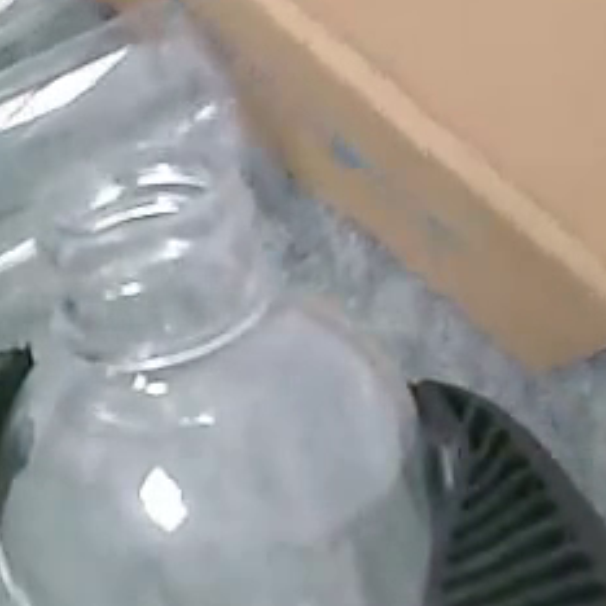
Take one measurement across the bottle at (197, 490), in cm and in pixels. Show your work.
True size ≈ 4.3 cm
Edge pixels: (1, 490), (423, 490)
Apparent size = 423 − 1 = 422 px
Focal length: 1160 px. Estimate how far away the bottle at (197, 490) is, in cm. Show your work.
Depth = focal length × true size ÷ apparent size = 1160 × 4.3 ÷ 422 = 11.8 cm
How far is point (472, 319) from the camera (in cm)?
25.1
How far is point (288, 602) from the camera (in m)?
0.117
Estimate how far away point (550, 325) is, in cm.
22.5
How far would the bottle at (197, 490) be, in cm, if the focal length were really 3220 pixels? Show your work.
Depth = focal length × true size ÷ apparent size = 3220 × 4.3 ÷ 422 = 32.8 cm
